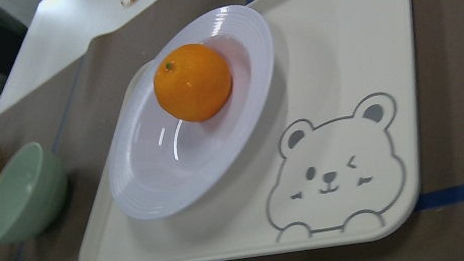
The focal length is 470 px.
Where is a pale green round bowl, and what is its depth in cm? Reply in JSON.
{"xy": [20, 186], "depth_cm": 62.3}
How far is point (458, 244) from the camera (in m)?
0.268
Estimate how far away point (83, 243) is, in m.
0.535
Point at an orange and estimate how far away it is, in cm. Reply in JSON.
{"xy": [192, 80], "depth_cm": 41.0}
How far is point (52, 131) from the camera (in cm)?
76.1
